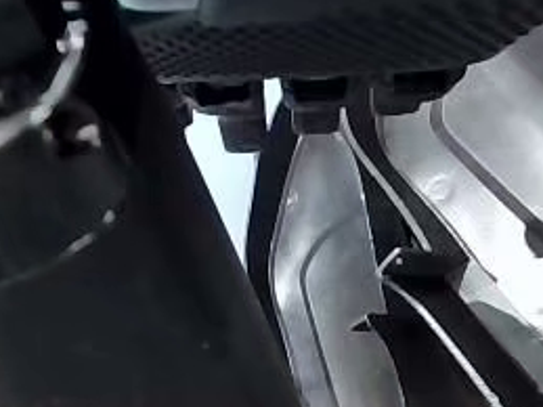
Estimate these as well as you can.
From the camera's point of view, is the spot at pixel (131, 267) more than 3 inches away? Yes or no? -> no
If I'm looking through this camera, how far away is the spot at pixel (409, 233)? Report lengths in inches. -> 11.0 inches
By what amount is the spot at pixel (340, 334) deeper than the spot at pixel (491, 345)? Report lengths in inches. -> 3.7 inches
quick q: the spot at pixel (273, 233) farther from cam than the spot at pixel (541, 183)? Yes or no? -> yes
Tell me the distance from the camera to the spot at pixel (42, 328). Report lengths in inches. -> 2.2 inches
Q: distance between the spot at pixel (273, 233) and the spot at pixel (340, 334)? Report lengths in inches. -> 3.5 inches
